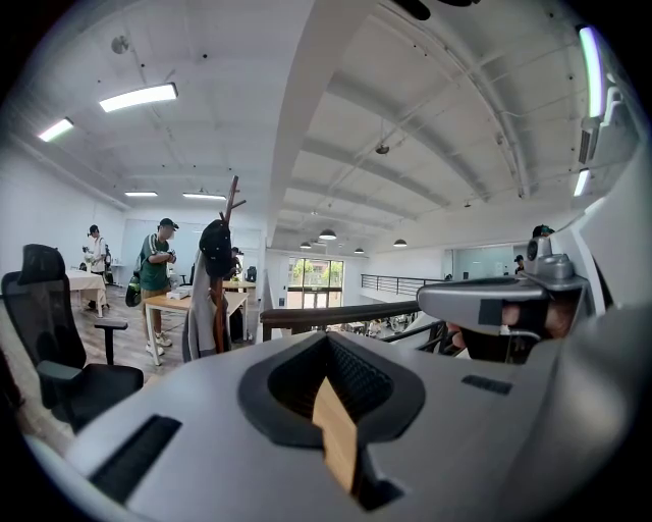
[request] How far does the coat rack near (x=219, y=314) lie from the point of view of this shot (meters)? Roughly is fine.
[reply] 0.72
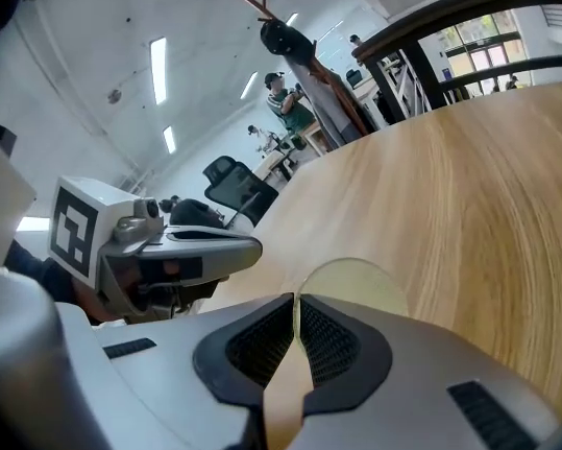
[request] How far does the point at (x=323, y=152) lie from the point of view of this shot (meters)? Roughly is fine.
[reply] 1.92
